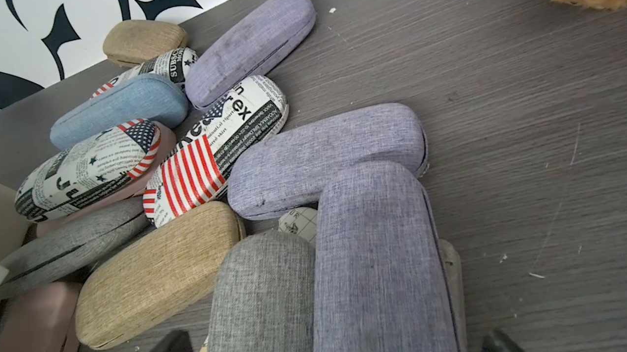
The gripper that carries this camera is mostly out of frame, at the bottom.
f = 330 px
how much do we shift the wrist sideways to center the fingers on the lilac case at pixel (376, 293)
right: 1.5 cm
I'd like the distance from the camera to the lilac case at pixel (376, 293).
14.9 cm
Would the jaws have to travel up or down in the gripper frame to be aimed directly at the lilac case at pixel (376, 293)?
down
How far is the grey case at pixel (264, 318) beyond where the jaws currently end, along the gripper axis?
4.9 cm
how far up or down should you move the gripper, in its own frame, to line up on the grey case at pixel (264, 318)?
down: 5.1 cm
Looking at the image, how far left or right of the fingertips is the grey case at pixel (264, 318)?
left: 3.8 cm
